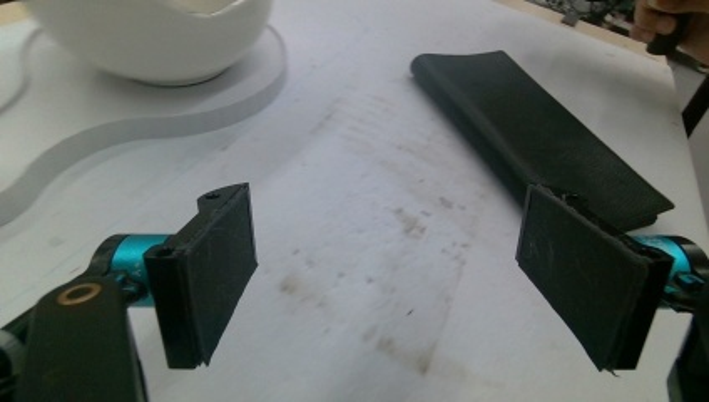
Which of point (146,106) and point (524,320) is the camera farther from?
1) point (524,320)
2) point (146,106)

2) point (146,106)

Which sits in front relative to the camera, point (664,176) or point (539,44)?
1) point (539,44)
2) point (664,176)

2) point (664,176)

Tell me how far into the scene point (355,354) sits, measured from the camera.
1) 48.8 cm
2) 8.6 cm
3) 15.4 cm
4) 27.4 cm

3) 15.4 cm

What distance separates point (198,287) from the camera?
1) 4.0 cm
2) 2.2 cm
3) 7.1 cm
4) 1.2 cm

3) 7.1 cm

What's the camera's distance to point (550,367)?
1) 25.5 cm
2) 16.3 cm

2) 16.3 cm

Point (524,320) from point (539,44), distance?
1) 34.7 cm
2) 64.5 cm

1) 34.7 cm

